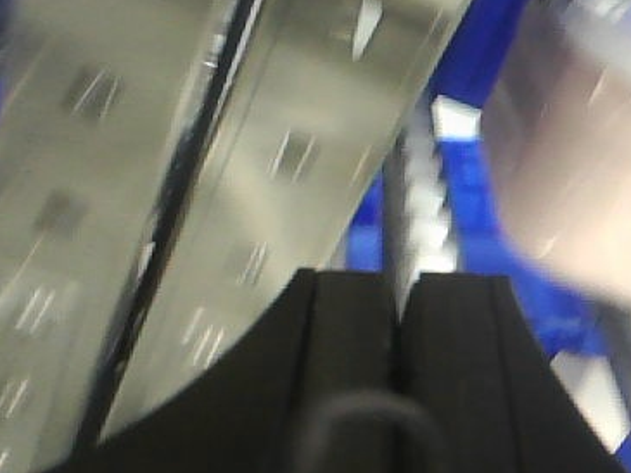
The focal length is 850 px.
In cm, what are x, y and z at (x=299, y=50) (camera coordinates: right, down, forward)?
(-0.4, -4.9, 22.4)

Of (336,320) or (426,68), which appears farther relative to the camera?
(426,68)

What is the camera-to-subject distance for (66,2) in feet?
0.656

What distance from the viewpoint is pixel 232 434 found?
8.0cm

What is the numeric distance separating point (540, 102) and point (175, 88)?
278 millimetres

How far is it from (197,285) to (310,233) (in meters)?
0.045

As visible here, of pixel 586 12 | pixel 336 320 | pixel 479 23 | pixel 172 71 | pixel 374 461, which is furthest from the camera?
pixel 479 23

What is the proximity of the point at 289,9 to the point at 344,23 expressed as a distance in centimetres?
1.5

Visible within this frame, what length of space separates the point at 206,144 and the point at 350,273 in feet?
0.449

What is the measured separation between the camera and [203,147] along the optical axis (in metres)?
0.243

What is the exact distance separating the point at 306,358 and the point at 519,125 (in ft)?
1.299

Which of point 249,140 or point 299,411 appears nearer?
point 299,411

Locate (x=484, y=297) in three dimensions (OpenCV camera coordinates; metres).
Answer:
(0.021, 0.008, 0.106)

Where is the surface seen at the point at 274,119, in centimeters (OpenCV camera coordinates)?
(-1.2, -3.3, 23.7)

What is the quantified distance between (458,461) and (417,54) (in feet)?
0.525

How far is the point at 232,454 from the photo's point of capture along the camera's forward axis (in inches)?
3.01

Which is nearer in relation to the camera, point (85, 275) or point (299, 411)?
point (299, 411)

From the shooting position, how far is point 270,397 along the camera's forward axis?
8.7 centimetres

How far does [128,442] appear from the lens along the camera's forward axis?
0.253 ft

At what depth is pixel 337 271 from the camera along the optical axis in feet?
0.370

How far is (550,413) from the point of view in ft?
0.283

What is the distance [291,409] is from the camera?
8.6 cm

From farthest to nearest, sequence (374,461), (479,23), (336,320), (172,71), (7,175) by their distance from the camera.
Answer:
(479,23), (7,175), (172,71), (336,320), (374,461)
